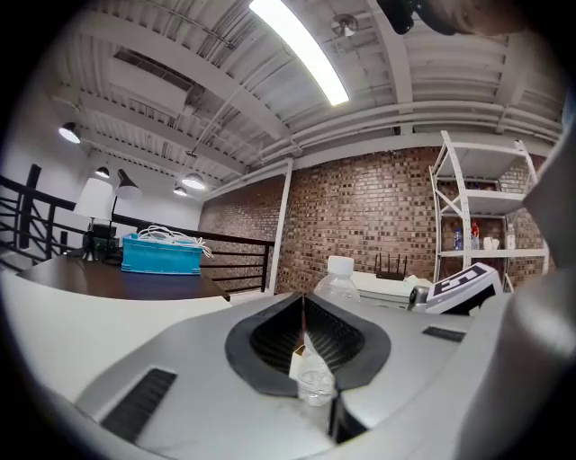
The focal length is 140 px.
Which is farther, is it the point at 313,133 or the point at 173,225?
the point at 173,225

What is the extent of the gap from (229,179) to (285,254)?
3365 millimetres

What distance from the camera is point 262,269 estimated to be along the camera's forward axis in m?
2.170

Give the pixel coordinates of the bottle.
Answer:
(340,278)

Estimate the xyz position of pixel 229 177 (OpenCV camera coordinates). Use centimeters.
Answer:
(-208.6, -160.8, 392.3)

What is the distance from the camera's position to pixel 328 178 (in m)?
1.921

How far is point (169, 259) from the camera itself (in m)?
0.488

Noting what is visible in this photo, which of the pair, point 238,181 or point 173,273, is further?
point 238,181

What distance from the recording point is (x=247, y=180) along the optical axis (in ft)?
10.413

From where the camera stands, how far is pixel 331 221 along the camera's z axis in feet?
5.884

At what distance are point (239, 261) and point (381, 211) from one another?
2.573 metres

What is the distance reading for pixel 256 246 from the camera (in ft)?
8.118

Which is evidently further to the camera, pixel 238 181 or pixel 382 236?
pixel 238 181

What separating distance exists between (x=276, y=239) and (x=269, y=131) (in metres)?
1.687

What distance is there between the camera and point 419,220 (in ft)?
3.872

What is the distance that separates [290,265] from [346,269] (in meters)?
1.951

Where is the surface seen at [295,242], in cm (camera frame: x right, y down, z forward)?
(1.4, 21.8, 204.6)

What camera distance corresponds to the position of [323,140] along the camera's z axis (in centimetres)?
173.7
